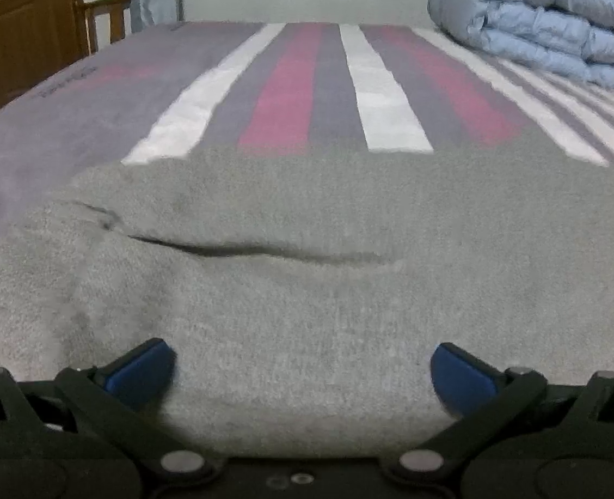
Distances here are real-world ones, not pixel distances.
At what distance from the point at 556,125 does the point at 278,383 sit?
1.400ft

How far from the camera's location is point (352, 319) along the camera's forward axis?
0.156 meters

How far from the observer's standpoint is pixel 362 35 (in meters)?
0.807

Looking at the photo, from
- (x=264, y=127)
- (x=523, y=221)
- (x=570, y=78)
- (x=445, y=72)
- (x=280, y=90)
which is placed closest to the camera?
(x=523, y=221)

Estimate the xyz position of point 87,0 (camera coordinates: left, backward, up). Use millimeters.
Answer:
(868, -1223, 991)

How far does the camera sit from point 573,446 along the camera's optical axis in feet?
0.179

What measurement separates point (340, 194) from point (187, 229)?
0.272 ft

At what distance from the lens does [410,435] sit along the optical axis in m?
0.116

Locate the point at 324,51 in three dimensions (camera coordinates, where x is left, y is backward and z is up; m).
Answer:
(-0.029, -0.617, 0.326)

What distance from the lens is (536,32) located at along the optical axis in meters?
0.646

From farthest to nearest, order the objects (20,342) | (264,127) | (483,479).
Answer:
(264,127), (20,342), (483,479)

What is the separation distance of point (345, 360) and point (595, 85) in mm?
852

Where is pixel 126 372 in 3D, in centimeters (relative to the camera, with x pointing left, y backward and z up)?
(5.0, -10.1, -3.4)

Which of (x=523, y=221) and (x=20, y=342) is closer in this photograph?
(x=20, y=342)

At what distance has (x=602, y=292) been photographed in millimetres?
170

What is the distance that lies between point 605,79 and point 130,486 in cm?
100.4

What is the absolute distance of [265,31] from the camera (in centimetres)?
84.2

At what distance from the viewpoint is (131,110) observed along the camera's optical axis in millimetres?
388

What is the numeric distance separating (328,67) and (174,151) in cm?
29.9

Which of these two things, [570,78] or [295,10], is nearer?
[570,78]

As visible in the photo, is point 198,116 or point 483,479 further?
point 198,116

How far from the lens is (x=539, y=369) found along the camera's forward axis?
0.136 meters

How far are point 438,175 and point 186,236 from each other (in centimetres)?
15.7
